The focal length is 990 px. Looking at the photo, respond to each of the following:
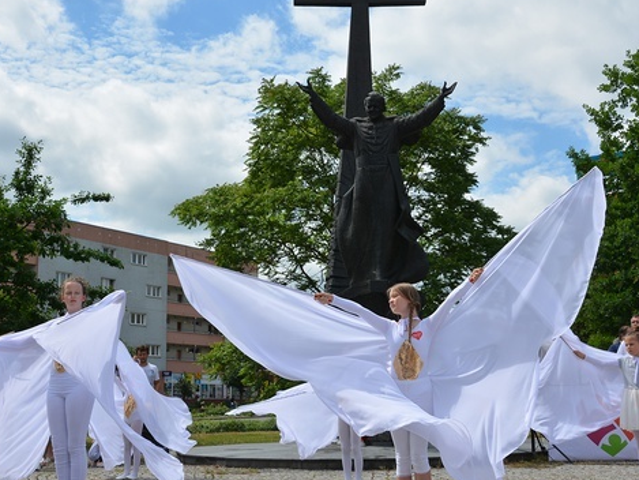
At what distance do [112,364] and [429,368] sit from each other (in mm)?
2712

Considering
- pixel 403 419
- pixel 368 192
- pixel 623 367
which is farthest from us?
pixel 368 192

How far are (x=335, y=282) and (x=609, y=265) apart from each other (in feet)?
63.7

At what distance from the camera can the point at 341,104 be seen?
132 ft

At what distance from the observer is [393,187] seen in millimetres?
15311

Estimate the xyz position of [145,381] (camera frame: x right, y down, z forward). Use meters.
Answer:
(-1.96, 1.59, 11.22)

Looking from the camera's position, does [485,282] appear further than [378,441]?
No

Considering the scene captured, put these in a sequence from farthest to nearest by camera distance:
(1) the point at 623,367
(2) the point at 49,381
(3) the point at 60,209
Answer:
1. (3) the point at 60,209
2. (1) the point at 623,367
3. (2) the point at 49,381

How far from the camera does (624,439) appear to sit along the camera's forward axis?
50.5ft

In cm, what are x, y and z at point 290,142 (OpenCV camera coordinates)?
(-118, -403, 4095)

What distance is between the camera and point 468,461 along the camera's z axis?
6.84m

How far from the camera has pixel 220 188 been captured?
1741 inches

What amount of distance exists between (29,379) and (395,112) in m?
31.4

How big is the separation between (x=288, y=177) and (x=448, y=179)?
673cm

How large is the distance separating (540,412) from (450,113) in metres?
30.2

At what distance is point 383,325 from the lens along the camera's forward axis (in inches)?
297

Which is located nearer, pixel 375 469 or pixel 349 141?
pixel 375 469

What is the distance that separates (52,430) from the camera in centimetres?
836

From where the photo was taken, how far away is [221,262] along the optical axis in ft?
137

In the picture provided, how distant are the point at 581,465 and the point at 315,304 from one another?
8.26 m

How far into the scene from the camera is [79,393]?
8357 millimetres

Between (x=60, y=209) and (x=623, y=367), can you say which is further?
(x=60, y=209)

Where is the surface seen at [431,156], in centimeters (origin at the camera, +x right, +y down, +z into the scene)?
(464, -348, 4114)
